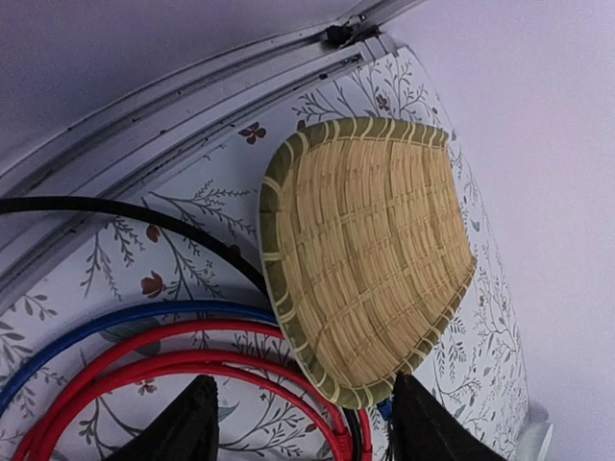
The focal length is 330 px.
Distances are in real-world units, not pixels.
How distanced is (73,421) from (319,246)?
0.163m

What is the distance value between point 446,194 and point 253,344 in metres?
0.199

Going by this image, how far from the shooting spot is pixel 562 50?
0.685ft

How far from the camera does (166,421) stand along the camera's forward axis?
0.211 feet

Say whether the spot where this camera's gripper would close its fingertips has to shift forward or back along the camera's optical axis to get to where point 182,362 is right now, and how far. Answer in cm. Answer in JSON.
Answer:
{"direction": "forward", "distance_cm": 4.5}

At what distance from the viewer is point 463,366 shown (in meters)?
0.318

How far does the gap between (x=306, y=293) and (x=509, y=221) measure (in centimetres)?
32.2

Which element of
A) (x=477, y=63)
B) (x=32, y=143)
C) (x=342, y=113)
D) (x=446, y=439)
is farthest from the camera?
(x=477, y=63)

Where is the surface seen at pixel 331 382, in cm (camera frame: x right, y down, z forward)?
(1.4, 8.0, 15.5)

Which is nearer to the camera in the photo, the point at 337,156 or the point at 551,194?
the point at 337,156

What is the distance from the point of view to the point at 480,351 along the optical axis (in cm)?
34.8

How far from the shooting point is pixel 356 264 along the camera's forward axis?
212 mm

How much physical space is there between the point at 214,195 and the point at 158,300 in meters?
0.060

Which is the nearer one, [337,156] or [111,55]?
[111,55]

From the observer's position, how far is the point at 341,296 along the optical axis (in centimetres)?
19.9

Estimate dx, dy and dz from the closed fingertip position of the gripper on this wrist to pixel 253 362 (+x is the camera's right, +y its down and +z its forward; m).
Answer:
(-0.027, 0.020, 0.067)

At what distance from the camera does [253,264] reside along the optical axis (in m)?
0.175

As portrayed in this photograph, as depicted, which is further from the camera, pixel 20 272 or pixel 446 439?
pixel 20 272

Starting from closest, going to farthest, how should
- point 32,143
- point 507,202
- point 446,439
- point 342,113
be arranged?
point 446,439 < point 32,143 < point 342,113 < point 507,202

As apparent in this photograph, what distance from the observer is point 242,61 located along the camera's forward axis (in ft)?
0.768

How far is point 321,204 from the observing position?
0.193 meters

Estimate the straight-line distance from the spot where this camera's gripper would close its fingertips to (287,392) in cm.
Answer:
8.1

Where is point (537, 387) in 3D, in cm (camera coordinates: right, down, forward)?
(46.4, 32.2, 48.3)

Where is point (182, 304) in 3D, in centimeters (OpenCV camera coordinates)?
(-5.7, 3.7, 14.3)

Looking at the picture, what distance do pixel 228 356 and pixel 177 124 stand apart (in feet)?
0.483

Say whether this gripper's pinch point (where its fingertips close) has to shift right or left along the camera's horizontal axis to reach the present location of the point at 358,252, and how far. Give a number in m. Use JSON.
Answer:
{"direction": "right", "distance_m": 0.036}

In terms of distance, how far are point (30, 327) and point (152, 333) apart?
0.191 ft
